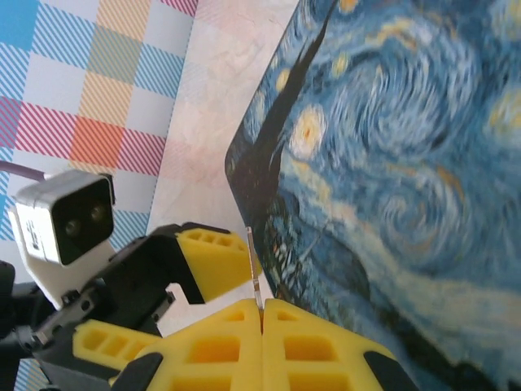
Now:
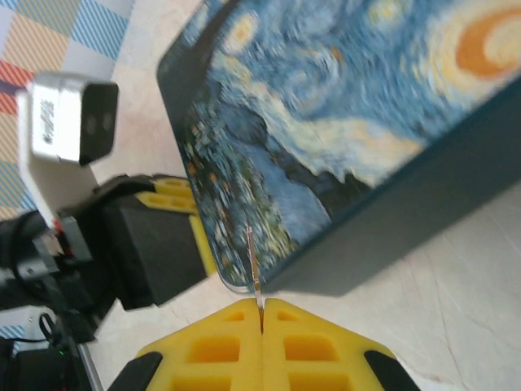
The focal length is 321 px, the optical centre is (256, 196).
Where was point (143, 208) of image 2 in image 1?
hidden
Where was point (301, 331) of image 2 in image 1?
on the gripper
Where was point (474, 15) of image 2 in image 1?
out of view
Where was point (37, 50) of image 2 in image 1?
[106, 100]
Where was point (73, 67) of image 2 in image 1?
[138, 111]
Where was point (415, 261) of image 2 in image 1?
out of view
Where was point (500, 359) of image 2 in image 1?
out of view
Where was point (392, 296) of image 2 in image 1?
out of view
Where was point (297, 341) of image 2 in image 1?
on the gripper
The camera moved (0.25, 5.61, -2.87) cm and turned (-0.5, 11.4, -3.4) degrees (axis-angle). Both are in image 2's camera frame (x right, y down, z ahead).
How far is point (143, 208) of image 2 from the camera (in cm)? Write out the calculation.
Match in image 1: hidden, so can't triangulate
Depth by eye ≈ 16.5 cm
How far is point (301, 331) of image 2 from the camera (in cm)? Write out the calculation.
Match in image 1: it moves with the camera, so can't triangulate
Depth by eye ≈ 7.1 cm
